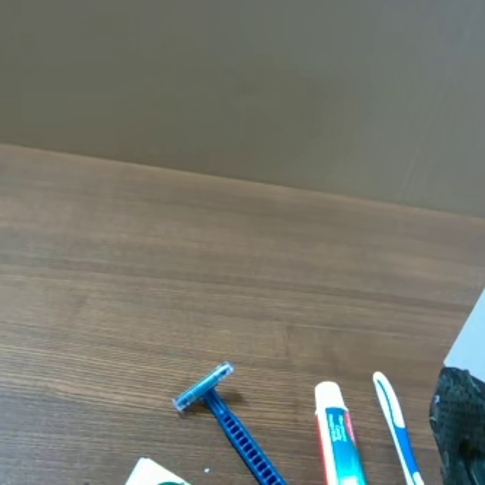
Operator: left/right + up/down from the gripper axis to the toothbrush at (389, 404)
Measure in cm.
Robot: Right by 12.1 centimetres, then down by 17.3 centimetres.
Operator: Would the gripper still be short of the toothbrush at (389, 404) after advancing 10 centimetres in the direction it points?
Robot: Yep.
